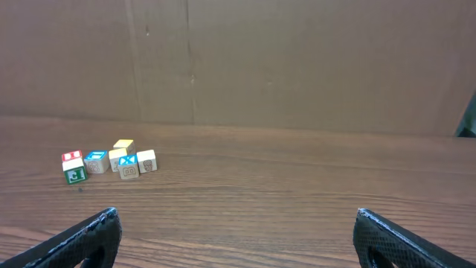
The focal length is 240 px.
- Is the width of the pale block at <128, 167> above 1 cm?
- yep
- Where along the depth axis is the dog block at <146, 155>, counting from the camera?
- approximately 44.1 cm
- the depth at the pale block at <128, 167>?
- approximately 41.5 cm
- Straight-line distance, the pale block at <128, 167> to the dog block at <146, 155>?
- approximately 3.8 cm
